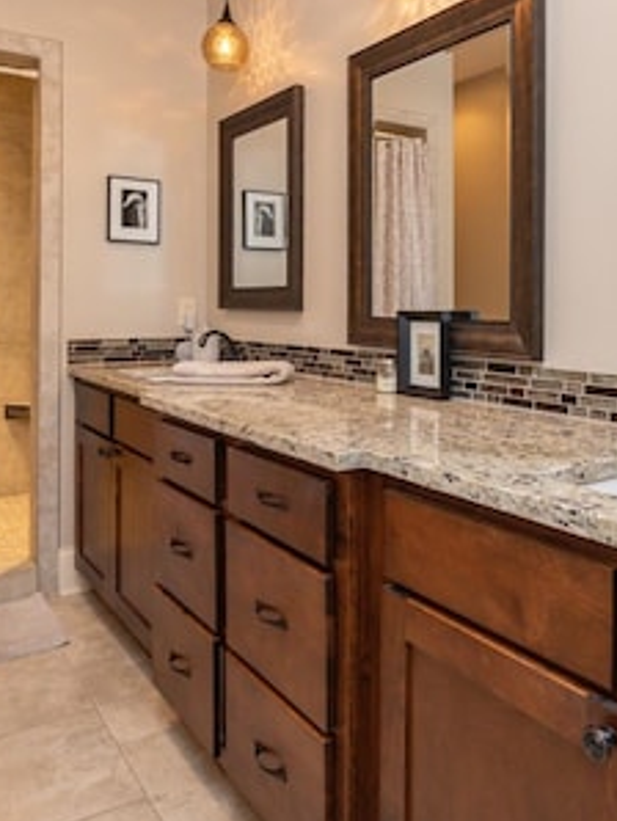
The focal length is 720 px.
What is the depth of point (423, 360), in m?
1.945
